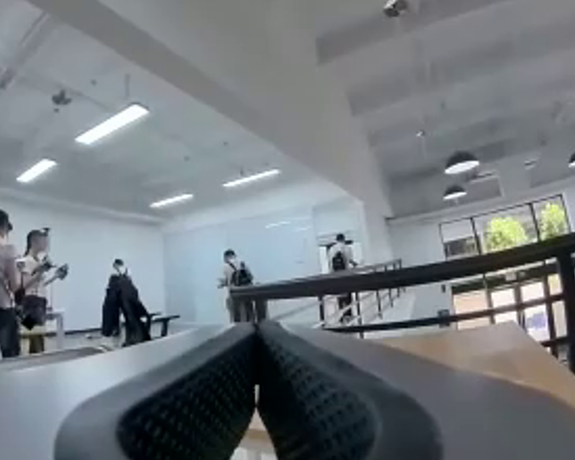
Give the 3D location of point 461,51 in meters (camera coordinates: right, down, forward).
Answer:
(2.655, -2.525, 3.946)

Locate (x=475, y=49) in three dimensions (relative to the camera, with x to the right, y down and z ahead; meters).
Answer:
(2.909, -2.567, 3.924)

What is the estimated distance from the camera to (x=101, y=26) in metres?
1.100

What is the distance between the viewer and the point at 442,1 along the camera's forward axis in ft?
9.866

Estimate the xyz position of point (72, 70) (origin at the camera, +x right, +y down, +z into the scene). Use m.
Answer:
(-2.681, -1.902, 3.063)

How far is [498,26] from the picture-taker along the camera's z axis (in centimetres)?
339.4

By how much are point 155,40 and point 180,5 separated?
39.2 centimetres

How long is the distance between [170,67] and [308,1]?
2.257m

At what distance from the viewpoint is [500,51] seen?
3981 millimetres

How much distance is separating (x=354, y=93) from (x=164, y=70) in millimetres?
4063

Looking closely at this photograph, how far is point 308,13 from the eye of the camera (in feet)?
9.986

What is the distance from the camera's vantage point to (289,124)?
266.8cm

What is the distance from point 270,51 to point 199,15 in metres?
1.021

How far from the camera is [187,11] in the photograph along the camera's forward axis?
1.484 metres

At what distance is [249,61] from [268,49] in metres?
0.463

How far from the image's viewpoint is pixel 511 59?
12.940 ft

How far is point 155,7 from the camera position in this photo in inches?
49.68

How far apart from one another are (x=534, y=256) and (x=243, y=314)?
4.801ft
